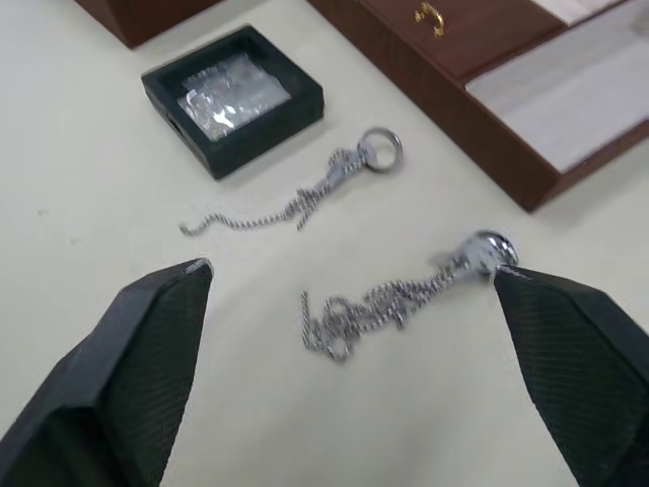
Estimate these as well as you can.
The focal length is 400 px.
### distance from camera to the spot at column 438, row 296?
That's 16.3 cm.

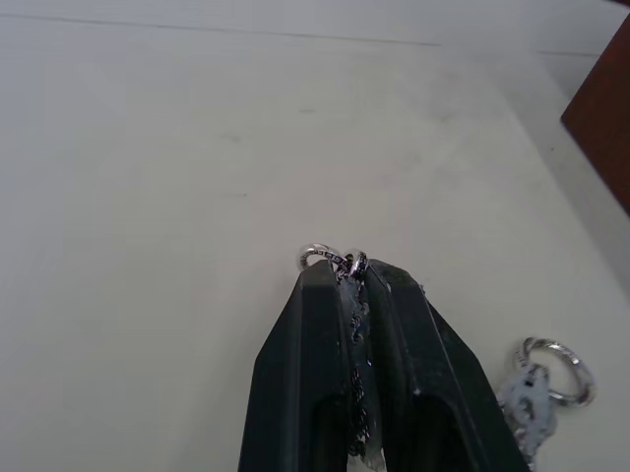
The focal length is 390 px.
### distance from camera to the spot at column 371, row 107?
That's 18.0 cm.

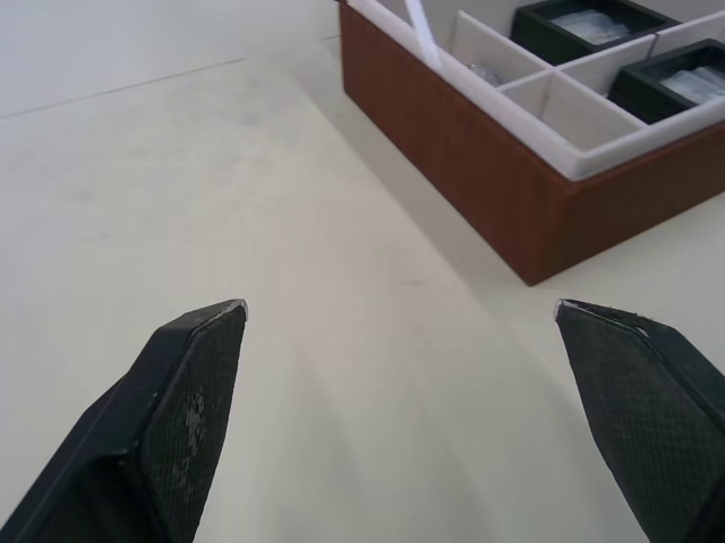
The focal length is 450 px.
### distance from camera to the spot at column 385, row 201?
That's 21.1 cm.

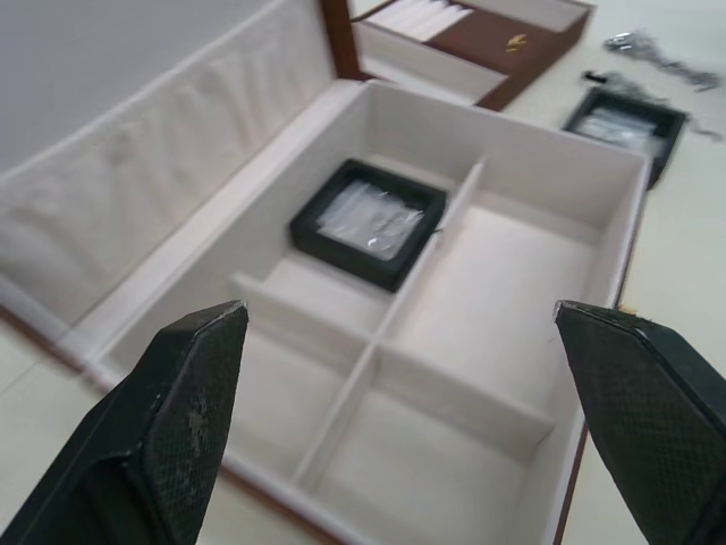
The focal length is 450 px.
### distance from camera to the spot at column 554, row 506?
That's 13.2 cm.

